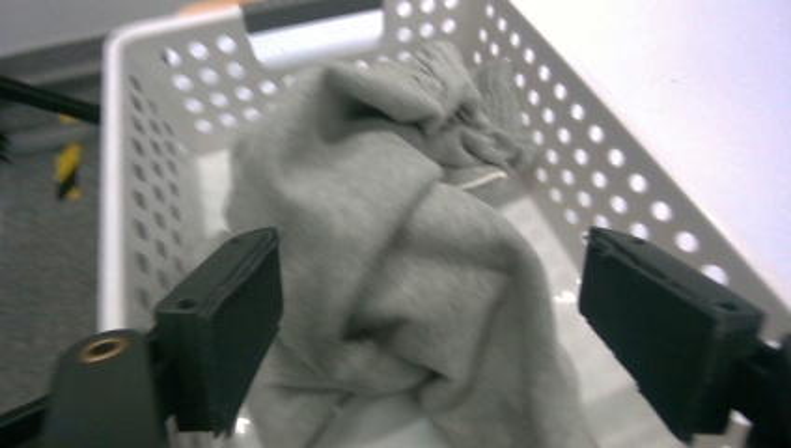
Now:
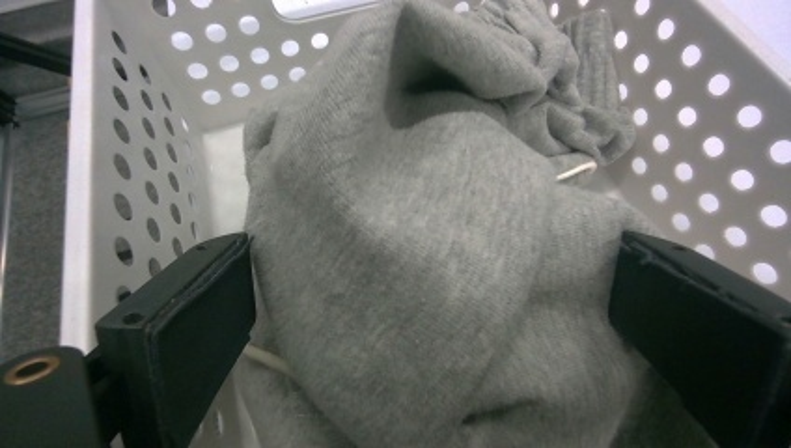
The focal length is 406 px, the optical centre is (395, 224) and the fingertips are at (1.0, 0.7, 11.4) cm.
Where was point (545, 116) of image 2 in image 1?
[458, 136]
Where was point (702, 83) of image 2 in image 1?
[570, 111]
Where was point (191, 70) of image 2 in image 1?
[188, 105]
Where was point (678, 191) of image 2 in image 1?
[567, 193]
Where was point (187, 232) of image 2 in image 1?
[185, 228]
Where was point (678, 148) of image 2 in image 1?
[563, 160]
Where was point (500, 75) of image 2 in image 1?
[404, 107]
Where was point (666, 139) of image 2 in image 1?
[555, 153]
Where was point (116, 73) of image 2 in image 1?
[134, 107]
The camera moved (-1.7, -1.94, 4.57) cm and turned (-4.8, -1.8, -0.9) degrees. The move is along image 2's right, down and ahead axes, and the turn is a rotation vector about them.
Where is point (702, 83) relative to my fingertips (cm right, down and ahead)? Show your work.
Match in image 1: (570, 111)
Lens distortion: small
Without the rotation = (570, 111) rotated by (4.8, 1.8, 0.9) degrees = (593, 74)
Disparity in x = 593 − 702 = -109 px
Pixels from centre = 593 − 395 = 198 px
Depth = (focal length × move right − pixels from centre × move ahead) ÷ disparity = (406 × (-1.7) − 198 × 4.57) ÷ (-109) = (-690.2 − 904.86) ÷ (-109) = -1595.06 ÷ (-109) = 14.6 cm
Right of the camera = (x − centre x) × depth ÷ focal length = (702 − 395) × 14.6 ÷ 406 = 11.0 cm
Down from the camera = (y − centre y) × depth ÷ focal length = (83 − 224) × 14.6 ÷ 406 = -5.1 cm
Offset = (right, down, depth) − fingertips = (11.0, -5.1, 14.6) − (1.0, 0.7, 11.4) = (10.0, -5.8, 3.2) cm
If I closed now, would that point be between the fingertips? no
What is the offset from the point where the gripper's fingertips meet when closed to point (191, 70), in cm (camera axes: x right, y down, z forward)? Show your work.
Match in image 1: (188, 105)
Lens distortion: small
Without the rotation = (188, 105) rotated by (4.8, 1.8, 0.9) degrees = (200, 66)
Disparity in x = 200 − 191 = 9 px, too small to triangulate
Depth by eye ≈ 18.6 cm
Right of the camera ≈ -9.4 cm
Down from the camera ≈ -7.2 cm
Offset = (right, down, depth) − fingertips = (-9.4, -7.2, 18.6) − (1.0, 0.7, 11.4) = (-10.4, -7.9, 7.2) cm
If I closed now, would that point be between the fingertips? no
